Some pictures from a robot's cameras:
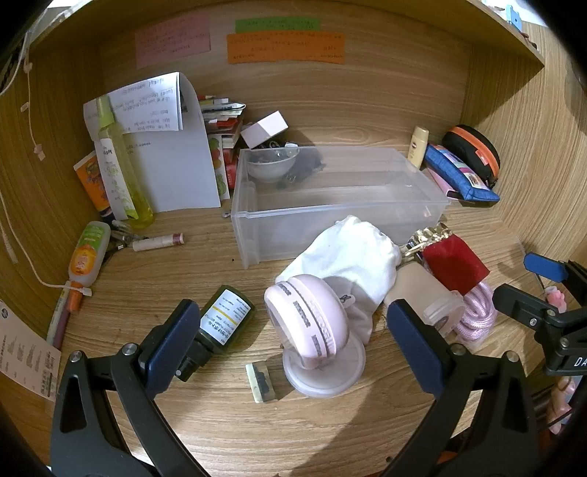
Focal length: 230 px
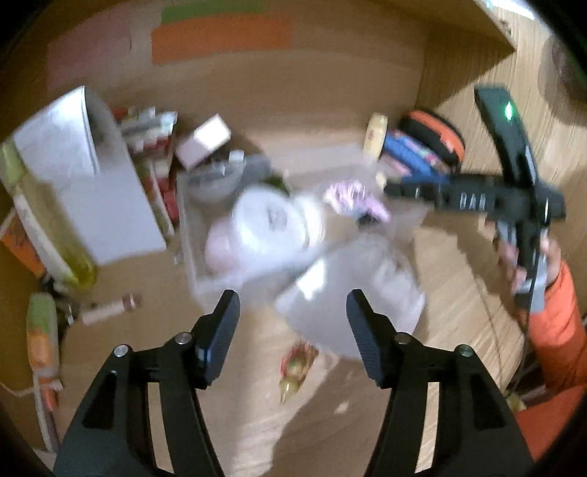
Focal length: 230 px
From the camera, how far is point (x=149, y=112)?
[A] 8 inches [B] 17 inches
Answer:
[A]
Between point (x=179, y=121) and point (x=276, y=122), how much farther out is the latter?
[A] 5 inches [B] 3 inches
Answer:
[B]
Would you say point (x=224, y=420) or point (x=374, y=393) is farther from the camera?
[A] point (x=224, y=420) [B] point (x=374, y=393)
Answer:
[B]
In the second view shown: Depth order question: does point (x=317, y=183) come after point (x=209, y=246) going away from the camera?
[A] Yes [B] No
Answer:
[A]
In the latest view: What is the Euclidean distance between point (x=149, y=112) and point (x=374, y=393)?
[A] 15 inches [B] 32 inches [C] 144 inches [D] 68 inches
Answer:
[A]
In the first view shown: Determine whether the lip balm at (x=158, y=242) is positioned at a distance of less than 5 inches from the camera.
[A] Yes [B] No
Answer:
[B]
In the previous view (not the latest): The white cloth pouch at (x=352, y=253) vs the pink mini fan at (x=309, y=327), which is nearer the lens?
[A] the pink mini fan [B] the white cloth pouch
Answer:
[A]
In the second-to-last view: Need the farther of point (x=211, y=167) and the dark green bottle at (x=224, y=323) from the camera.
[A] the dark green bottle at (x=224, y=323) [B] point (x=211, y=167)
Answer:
[B]
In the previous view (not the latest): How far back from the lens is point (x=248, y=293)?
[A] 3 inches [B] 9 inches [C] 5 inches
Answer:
[B]
